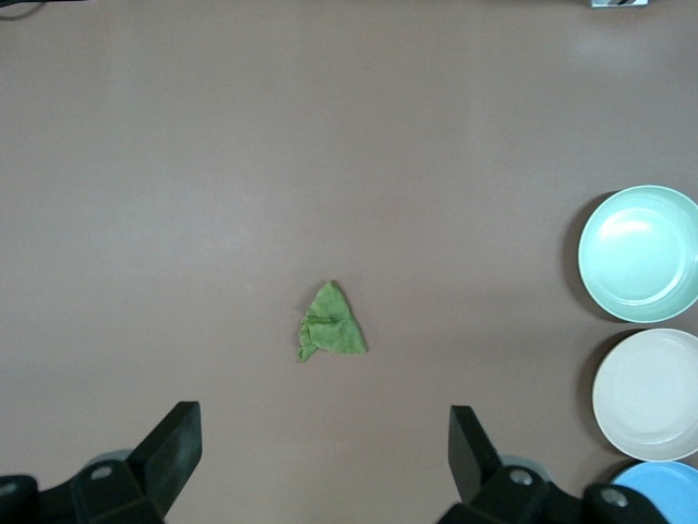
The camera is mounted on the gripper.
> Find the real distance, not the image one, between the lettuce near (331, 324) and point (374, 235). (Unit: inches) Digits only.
5.7
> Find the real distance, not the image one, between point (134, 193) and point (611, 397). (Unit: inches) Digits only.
30.2
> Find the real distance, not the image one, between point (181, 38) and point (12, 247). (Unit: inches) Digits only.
15.5
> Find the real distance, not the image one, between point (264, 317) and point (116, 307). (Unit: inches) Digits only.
8.7
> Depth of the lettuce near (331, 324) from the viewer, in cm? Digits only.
61.3
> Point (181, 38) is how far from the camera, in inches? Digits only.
24.0
